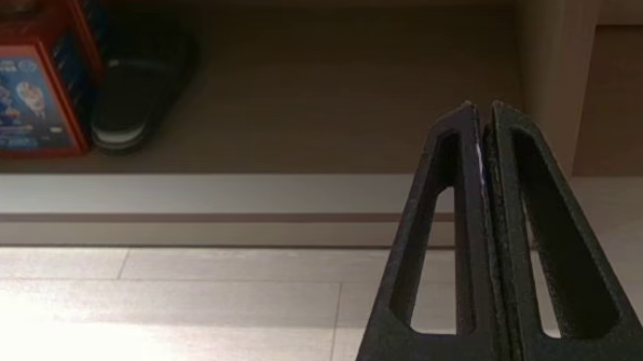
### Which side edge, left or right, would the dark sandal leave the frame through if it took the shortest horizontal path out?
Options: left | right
left

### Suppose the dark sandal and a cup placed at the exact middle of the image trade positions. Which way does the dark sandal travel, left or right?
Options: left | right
right

